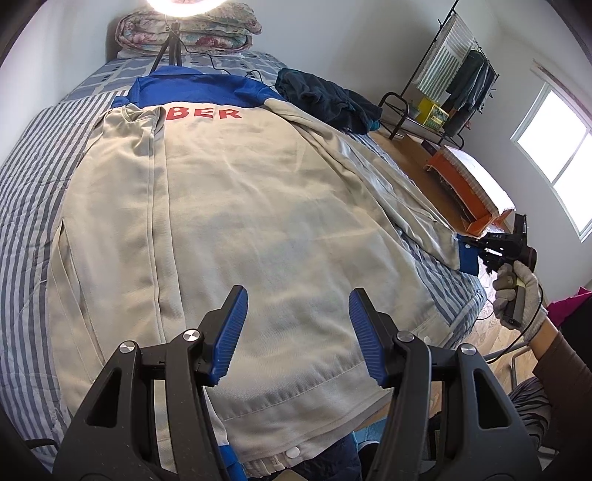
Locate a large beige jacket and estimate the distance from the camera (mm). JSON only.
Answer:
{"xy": [241, 221], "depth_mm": 245}

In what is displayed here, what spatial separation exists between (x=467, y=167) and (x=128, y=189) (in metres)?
1.813

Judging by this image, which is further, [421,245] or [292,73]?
[292,73]

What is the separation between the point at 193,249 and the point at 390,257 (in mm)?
229

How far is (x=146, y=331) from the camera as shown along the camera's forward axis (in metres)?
0.131

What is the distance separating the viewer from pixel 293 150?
1.185 ft

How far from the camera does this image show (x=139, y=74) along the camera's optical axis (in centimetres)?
48.0

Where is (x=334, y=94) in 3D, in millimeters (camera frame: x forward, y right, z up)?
(532, 102, 379)

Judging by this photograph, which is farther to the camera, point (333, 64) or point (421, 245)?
point (333, 64)

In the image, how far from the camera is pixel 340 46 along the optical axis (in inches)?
52.65

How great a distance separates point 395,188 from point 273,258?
1.026 feet

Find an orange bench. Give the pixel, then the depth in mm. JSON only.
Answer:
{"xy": [470, 181], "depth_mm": 1211}

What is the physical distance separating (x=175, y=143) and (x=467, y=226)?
65.98 inches

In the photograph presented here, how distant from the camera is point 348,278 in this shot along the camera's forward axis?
9.71 inches

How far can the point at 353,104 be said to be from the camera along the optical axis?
54.0 cm

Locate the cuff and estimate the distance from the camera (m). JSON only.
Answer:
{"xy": [467, 256], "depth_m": 0.382}

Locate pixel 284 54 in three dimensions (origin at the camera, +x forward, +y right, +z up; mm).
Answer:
(1299, -88, 1322)

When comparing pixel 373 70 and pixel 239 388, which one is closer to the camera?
pixel 239 388

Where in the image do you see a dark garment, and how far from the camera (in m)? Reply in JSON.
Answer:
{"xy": [326, 99], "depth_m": 0.489}

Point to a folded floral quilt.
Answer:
(192,31)

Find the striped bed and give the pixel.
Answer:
(29, 166)

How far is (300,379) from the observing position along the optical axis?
161 mm

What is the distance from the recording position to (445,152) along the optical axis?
4.426ft
